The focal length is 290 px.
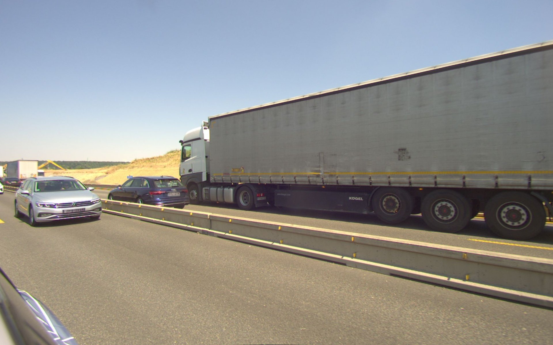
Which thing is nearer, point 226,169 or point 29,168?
point 226,169

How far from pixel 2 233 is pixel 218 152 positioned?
7718 mm

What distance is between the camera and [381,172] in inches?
310

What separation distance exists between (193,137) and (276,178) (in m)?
5.66

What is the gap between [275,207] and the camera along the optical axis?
35.4ft

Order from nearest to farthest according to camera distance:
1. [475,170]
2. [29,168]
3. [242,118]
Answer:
[475,170]
[242,118]
[29,168]

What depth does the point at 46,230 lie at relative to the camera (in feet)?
25.9

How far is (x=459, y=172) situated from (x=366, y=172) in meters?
2.22

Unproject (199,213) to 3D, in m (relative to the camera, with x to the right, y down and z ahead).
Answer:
(-2.82, 1.57, 11.08)

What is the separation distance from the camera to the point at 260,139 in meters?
10.8

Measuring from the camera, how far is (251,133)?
11.1 metres

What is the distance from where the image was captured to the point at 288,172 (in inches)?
394

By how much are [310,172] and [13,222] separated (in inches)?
382

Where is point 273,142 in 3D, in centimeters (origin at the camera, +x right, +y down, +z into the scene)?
(4, -103, 1044)

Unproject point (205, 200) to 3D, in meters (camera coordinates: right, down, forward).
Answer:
(-2.94, 1.23, 12.64)

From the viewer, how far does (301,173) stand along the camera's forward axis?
31.6 feet

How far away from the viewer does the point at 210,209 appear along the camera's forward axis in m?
12.3

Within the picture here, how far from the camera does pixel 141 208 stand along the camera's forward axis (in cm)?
923

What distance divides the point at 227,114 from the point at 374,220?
719 cm

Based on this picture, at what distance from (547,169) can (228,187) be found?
33.4ft

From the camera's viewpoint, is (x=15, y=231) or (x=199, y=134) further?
(x=199, y=134)

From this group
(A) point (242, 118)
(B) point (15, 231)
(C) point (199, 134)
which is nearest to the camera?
(B) point (15, 231)

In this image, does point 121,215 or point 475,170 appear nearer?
point 475,170
